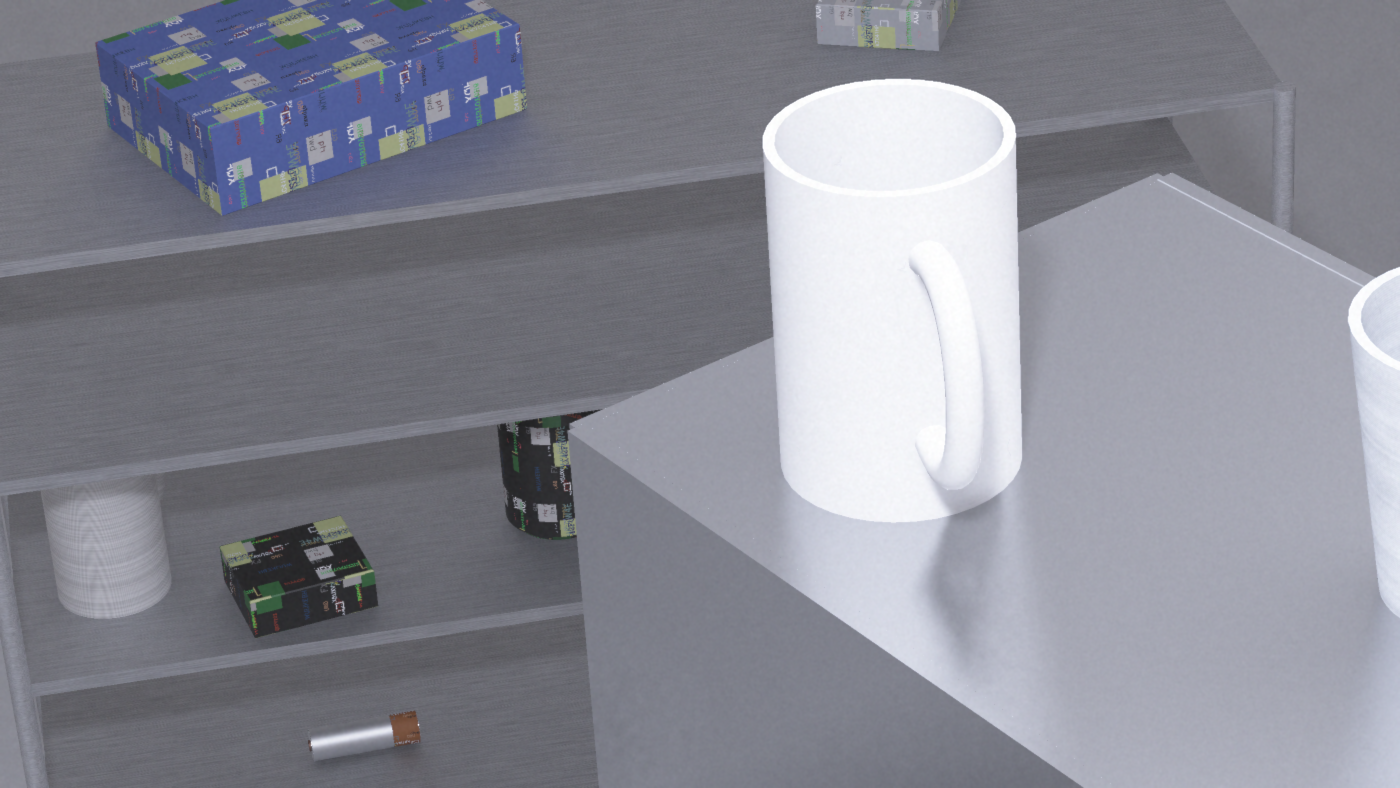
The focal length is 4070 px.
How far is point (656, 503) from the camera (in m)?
1.12
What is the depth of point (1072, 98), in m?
2.41
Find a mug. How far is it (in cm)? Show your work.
Pixel: (895, 298)
Opposite edges: (888, 80), (897, 521)
Size in pixels = sqrt((897 - 888)^2 + (521 - 80)^2) = 441 px
True size: about 12.0 cm
Distance = focal length * true size / size in pixels = 4070 * 12.0 / 441 = 110.7 cm
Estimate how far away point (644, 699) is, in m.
1.17
